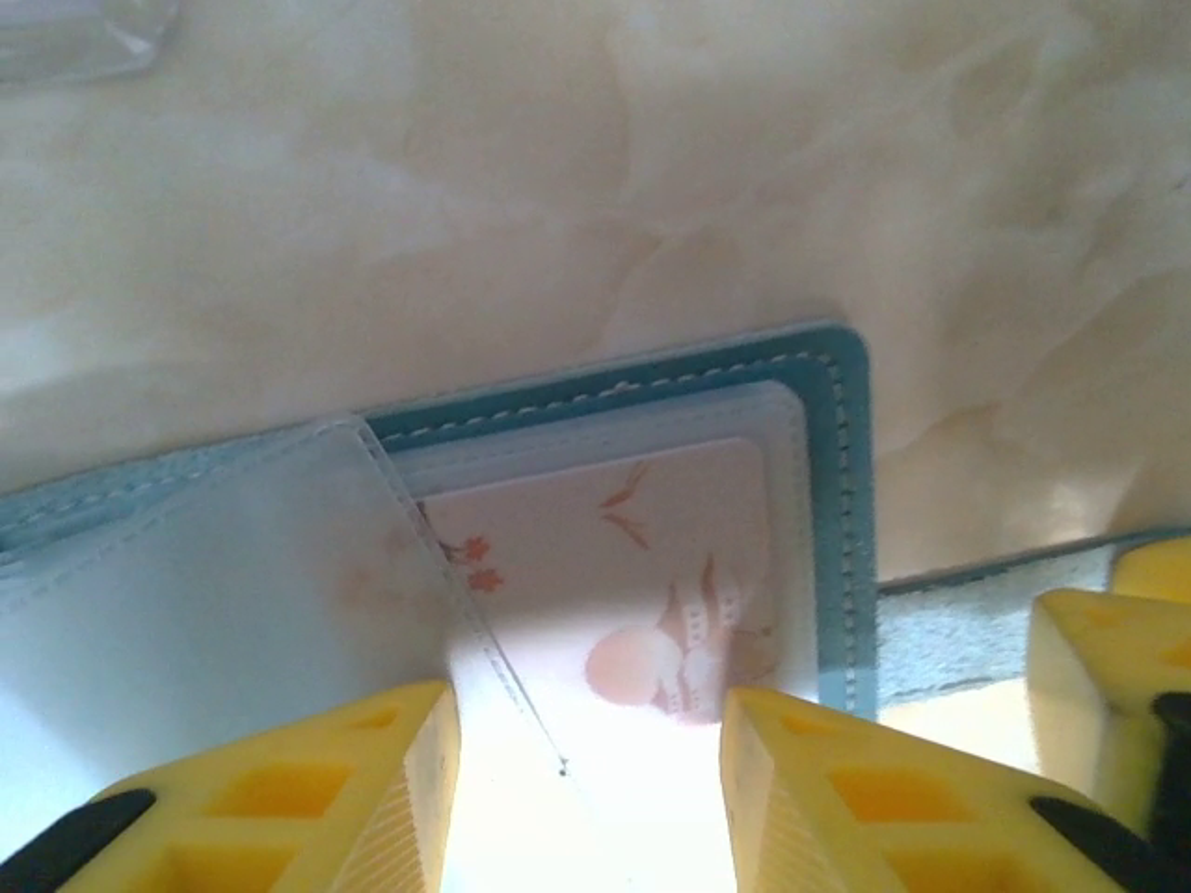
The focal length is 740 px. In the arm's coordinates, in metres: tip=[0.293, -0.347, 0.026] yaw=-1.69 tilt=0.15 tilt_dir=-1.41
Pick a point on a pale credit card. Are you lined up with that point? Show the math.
Pale credit card: at (652, 577)
Spot straight below the gripper: (584, 692)
Offset right in the picture: about 0.008 m
Offset up in the picture: about 0.017 m
Picture right, in the arm's axes = (cos(yaw), sin(yaw)) = (cos(-1.69), sin(-1.69)) = (-0.119, -0.993)
Picture up, in the arm's axes = (-sin(yaw), cos(yaw)) = (0.993, -0.119)
Move = offset right * picture right + offset up * picture up = 0.008 * (-0.119, -0.993) + 0.017 * (0.993, -0.119) = (0.016, -0.010) m
Goal = tip + move = (0.293, -0.347) + (0.016, -0.010) = (0.309, -0.357) m
Length of the move = sqrt(0.016^2 + (-0.010)^2) = 0.019 m
Lined up (within 0.02 m)? 0.019 < 0.02, so yes
